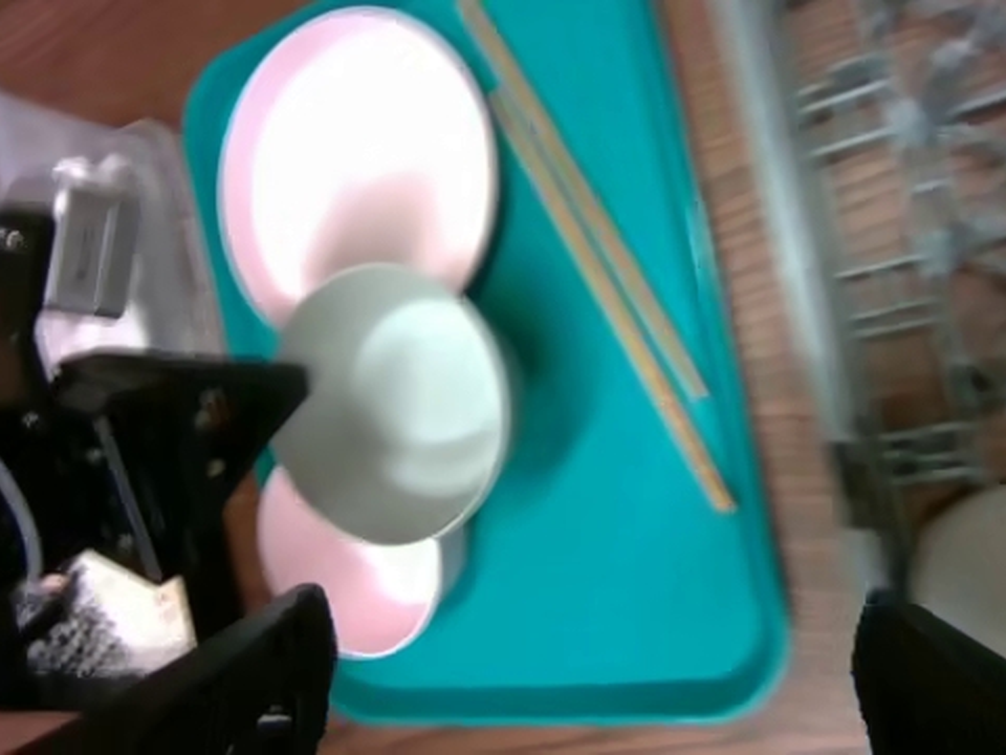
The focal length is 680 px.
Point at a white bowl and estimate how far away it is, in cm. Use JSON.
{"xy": [395, 437], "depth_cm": 33.3}
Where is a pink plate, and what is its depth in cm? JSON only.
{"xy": [357, 158], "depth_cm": 38.7}
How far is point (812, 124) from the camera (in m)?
0.29
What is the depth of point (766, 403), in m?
0.32
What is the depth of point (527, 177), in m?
0.35
